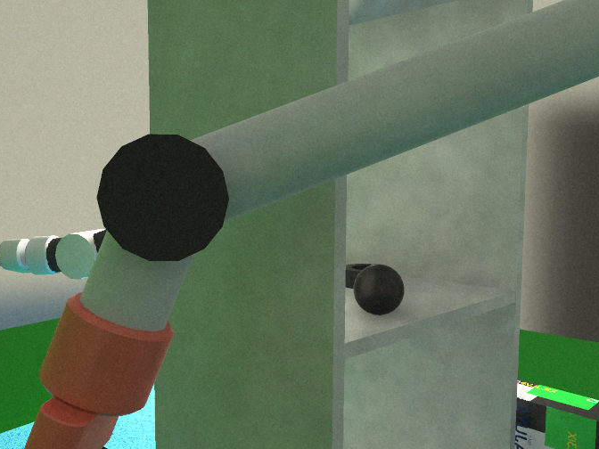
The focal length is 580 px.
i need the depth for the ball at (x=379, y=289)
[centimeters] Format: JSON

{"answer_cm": 47.4}

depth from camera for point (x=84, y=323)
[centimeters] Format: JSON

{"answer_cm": 29.6}

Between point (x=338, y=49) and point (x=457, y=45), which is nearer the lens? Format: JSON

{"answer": "point (x=457, y=45)"}

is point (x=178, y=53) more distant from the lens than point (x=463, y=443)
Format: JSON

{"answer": false}

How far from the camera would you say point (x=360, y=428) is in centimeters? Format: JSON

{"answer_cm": 75.9}

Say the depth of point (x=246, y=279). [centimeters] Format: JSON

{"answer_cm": 46.7}

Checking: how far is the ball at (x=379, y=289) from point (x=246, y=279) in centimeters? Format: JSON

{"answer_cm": 10.8}

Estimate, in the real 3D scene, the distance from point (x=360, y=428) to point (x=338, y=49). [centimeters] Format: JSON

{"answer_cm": 53.5}

